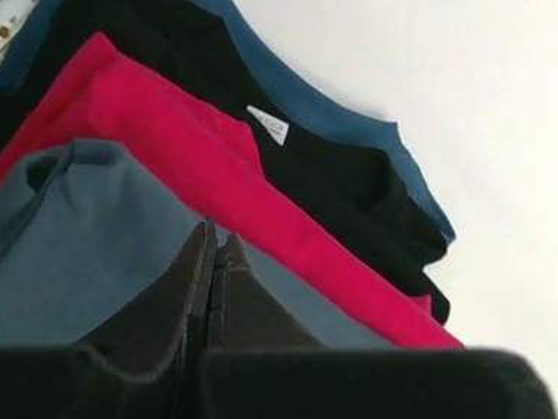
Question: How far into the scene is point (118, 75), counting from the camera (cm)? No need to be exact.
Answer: 21 cm

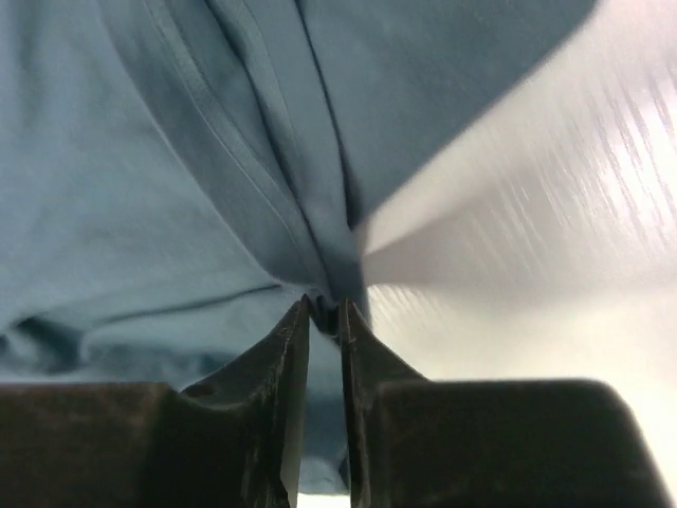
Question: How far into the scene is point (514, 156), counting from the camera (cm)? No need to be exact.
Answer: 12 cm

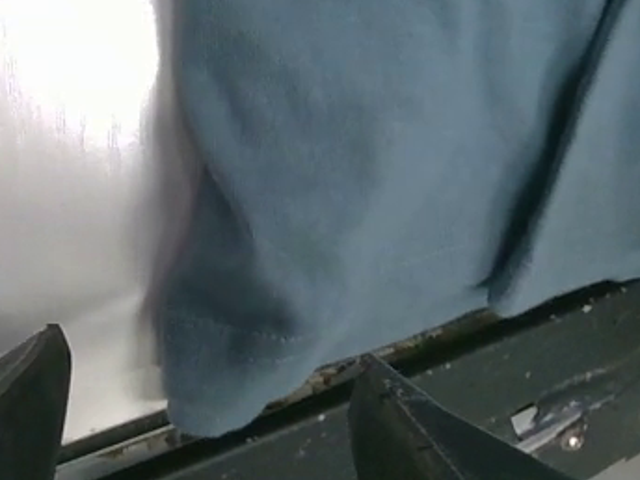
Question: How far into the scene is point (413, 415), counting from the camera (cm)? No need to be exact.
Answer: 11 cm

